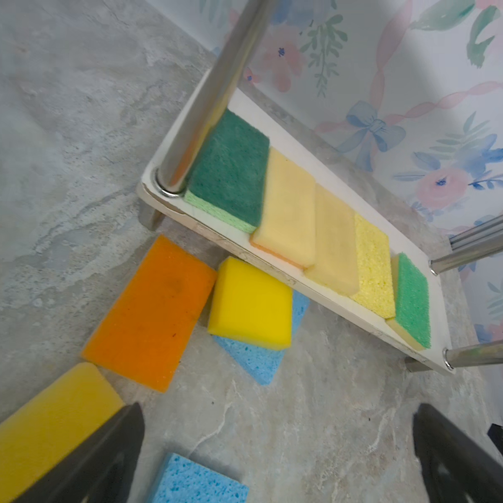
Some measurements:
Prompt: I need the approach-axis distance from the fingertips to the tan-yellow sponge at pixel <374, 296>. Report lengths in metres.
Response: 0.226 m.

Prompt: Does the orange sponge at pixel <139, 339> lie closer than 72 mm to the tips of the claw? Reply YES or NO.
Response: NO.

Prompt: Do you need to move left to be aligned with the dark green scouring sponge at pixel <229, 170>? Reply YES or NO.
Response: YES.

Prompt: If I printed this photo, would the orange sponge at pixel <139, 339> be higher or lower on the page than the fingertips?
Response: Higher.

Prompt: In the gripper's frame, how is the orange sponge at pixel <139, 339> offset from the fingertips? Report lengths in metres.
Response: Left 0.109 m, then down 0.070 m, then forward 0.117 m.

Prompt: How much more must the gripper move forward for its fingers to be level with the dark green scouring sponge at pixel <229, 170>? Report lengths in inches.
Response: 8.3 in.

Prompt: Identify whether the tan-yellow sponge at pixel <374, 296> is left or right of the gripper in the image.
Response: Right.

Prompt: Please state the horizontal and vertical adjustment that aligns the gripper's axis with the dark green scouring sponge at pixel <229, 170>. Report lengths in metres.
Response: Left 0.042 m, then up 0.038 m.

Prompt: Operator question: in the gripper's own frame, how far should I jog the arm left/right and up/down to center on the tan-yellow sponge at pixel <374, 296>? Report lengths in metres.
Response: Right 0.123 m, then down 0.105 m.

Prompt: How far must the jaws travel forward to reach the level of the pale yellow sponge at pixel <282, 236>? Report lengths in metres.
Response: 0.195 m.

